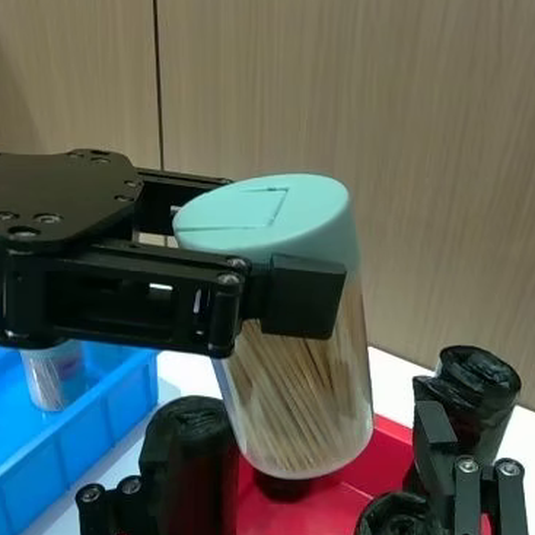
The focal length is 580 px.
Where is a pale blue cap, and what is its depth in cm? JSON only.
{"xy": [254, 219], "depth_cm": 15.1}
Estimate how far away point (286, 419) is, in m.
0.163
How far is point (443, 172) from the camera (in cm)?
48.8
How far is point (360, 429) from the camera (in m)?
0.174
